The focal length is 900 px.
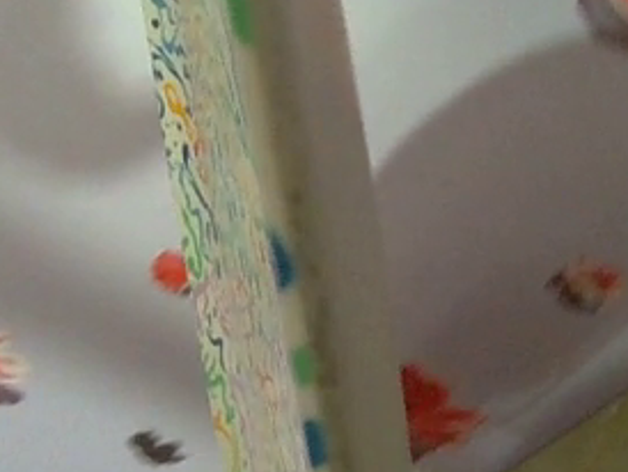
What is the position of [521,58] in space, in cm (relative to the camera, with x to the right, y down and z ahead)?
(10.0, -8.5, 42.5)

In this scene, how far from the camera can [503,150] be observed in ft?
1.51

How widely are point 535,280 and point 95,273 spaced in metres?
0.26

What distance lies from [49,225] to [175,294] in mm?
81

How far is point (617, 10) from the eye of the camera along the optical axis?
1.337 feet

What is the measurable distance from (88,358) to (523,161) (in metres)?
0.30

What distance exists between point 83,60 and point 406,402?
30.4cm

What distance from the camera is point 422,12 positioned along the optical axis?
1.353 ft

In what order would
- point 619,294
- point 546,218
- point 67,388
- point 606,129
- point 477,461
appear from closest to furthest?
1. point 606,129
2. point 546,218
3. point 619,294
4. point 67,388
5. point 477,461

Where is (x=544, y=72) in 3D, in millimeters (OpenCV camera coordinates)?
(112, -80, 430)

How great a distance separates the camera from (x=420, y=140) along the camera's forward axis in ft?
1.50

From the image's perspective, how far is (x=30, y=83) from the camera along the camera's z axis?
444 mm

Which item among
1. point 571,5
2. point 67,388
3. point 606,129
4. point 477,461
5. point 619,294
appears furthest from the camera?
point 477,461

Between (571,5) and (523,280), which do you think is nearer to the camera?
(571,5)

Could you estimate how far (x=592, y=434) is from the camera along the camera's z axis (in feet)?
1.93

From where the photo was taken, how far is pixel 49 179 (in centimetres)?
48.2

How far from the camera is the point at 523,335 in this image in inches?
21.67

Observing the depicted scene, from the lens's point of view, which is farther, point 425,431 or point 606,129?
point 425,431

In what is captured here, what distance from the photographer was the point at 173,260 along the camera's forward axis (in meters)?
0.52

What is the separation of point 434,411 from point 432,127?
229mm

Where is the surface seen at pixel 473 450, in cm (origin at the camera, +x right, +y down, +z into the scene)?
(11.4, 15.3, 62.8)

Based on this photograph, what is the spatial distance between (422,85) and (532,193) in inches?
3.63

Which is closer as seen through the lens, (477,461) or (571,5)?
(571,5)
